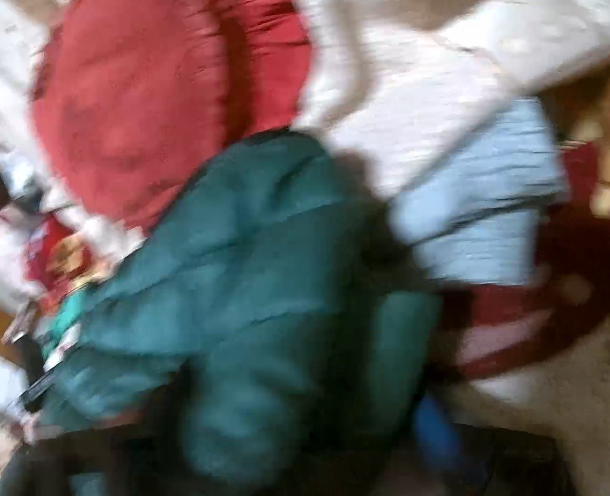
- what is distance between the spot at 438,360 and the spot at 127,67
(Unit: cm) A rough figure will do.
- 26 cm
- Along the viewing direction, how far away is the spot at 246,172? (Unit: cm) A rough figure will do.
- 14 cm
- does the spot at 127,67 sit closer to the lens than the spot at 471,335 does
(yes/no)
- no
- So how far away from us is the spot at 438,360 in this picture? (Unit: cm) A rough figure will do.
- 10 cm
